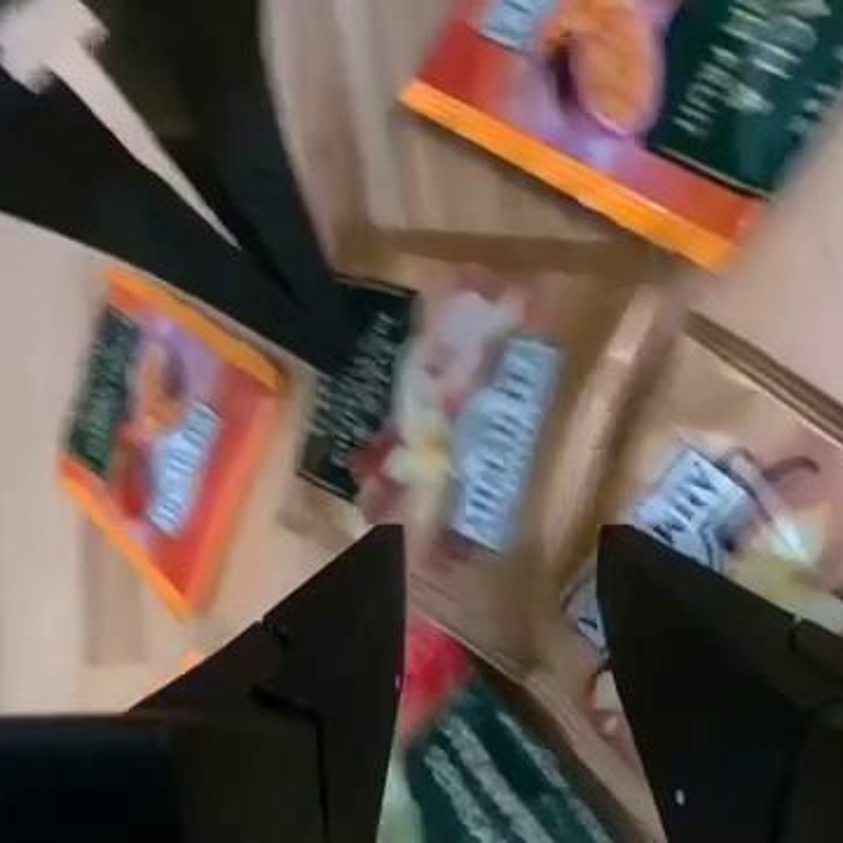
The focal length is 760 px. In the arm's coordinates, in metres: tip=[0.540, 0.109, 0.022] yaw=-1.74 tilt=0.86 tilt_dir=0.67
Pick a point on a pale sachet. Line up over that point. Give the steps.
Pale sachet: pixel (476, 434)
Spot straight below the gripper: (572, 550)
Offset right in the image ~ -0.019 m
Offset up in the image ~ 0.020 m
Image right, in the arm's axes = (cos(yaw), sin(yaw)) = (cos(-1.74), sin(-1.74)) = (-0.168, -0.986)
Image up, in the arm's axes = (-sin(yaw), cos(yaw)) = (0.986, -0.168)
Move = offset right * image right + offset up * image up = -0.019 * (-0.168, -0.986) + 0.020 * (0.986, -0.168) = (0.023, 0.015) m
Goal = tip + move = (0.540, 0.109) + (0.023, 0.015) = (0.563, 0.124) m
Distance to move = sqrt(0.023**2 + 0.015**2) = 0.027 m
Lined up before the move (within 0.02 m)? 0.027 >= 0.02, so no
